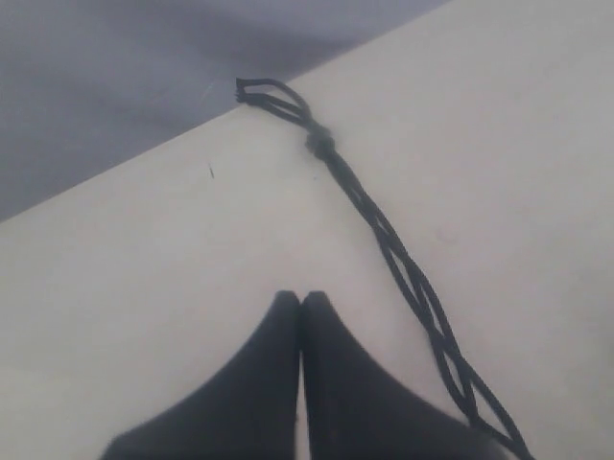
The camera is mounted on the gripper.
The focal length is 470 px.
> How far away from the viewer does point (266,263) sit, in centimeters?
45.2 centimeters
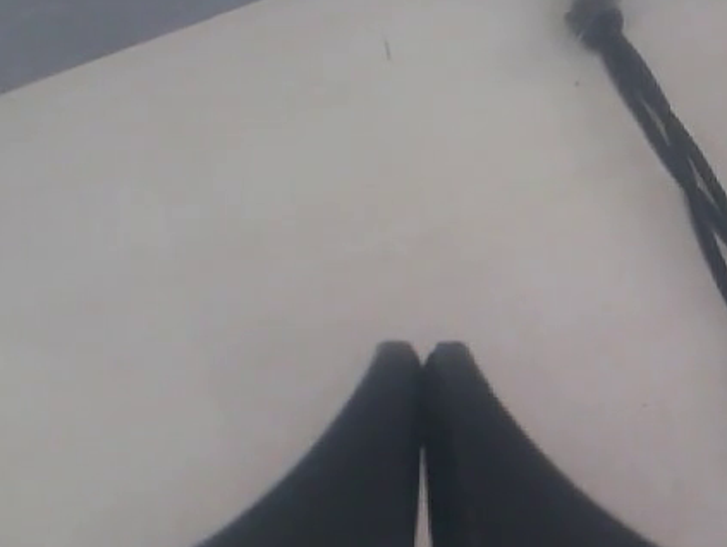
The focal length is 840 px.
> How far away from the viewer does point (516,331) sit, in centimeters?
40.6 centimeters
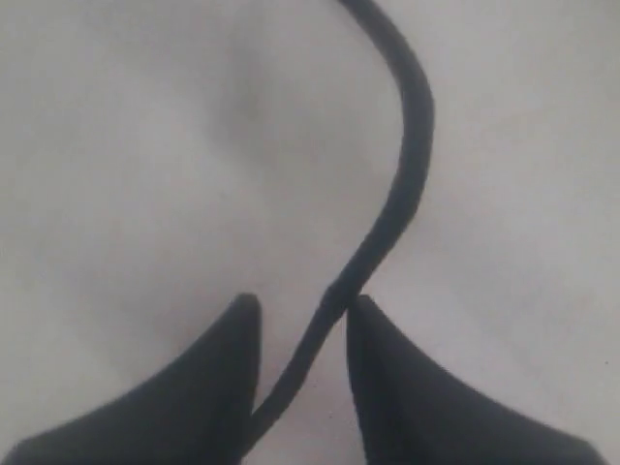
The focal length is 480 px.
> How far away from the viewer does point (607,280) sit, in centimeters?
17.2 centimeters
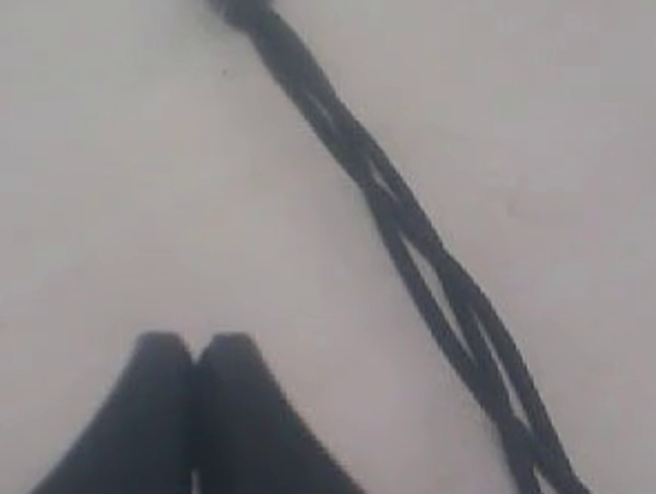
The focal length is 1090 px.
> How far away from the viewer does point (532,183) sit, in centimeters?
44.9 centimeters
